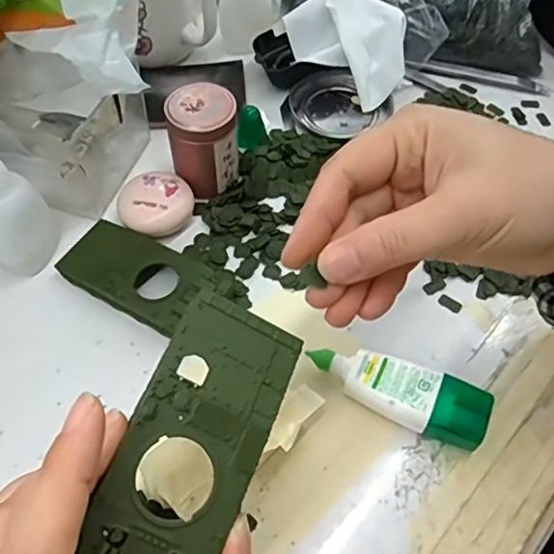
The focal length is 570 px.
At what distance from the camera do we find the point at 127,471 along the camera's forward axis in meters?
0.18

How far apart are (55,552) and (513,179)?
0.19 m

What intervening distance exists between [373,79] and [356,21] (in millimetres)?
45

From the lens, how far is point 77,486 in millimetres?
147

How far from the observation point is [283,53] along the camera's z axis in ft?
1.55

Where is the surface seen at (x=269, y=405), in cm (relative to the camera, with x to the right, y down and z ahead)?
(-0.3, 4.7, 20.8)

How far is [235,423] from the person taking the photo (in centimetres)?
20.0

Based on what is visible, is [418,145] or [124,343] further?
[124,343]

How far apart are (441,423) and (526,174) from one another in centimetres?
14.2

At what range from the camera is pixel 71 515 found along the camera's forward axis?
5.68 inches

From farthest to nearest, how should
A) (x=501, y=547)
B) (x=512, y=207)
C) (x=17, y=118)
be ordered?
(x=17, y=118) > (x=501, y=547) > (x=512, y=207)

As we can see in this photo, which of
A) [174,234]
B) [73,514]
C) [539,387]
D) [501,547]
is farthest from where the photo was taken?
[174,234]

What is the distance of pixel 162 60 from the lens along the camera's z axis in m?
0.46

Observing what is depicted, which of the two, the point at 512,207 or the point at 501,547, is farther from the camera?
the point at 501,547

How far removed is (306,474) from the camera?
296mm

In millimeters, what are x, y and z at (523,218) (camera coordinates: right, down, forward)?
(90, -21, 209)

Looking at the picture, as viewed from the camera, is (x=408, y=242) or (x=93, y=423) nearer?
(x=93, y=423)

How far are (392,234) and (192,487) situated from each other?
11.4 cm

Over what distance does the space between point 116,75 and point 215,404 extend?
0.713ft

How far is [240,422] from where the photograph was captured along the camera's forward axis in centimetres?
20.1

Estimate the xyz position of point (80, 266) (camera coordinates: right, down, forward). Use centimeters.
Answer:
(-12.0, -0.6, 35.1)

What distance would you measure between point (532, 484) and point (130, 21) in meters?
0.34

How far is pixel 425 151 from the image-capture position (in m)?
0.23
